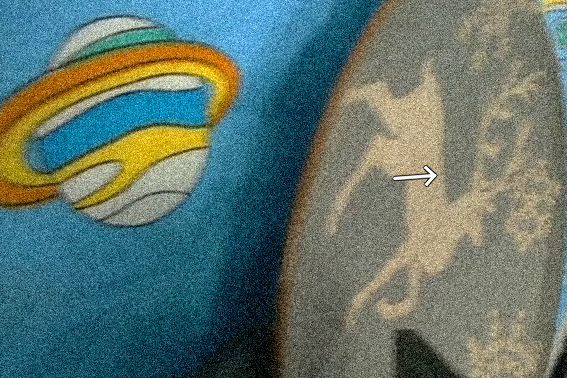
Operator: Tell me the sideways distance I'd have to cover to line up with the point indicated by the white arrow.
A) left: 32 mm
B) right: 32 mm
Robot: B) right: 32 mm
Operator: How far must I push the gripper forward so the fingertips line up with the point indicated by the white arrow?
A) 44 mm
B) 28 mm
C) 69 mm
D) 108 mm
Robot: C) 69 mm
